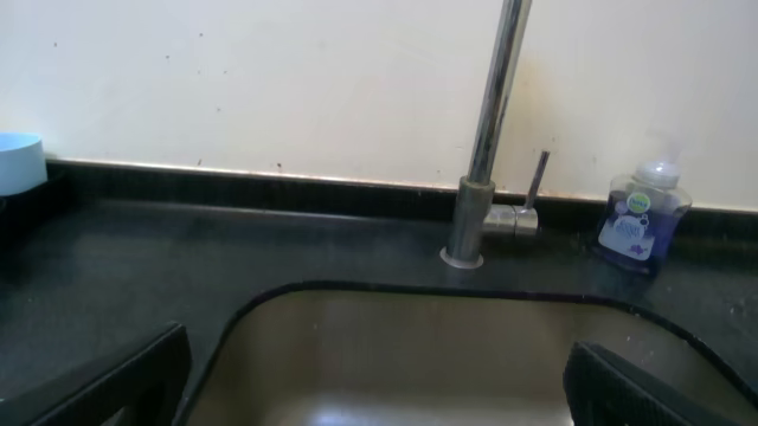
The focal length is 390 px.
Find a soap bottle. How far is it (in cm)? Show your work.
Location: (648, 205)
Opposite edges: (617, 264), (666, 162)
Apparent size = √((666 - 617)² + (264 - 162)²) = 113 px
Physical size ≈ 12.5 cm
Depth = focal length × physical size / apparent size = 390 × 12.5 / 113 = 43.1 cm
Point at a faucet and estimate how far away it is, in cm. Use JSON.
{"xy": [480, 218], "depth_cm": 39.8}
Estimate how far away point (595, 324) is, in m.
0.405
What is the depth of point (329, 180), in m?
0.496
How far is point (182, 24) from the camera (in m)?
0.425
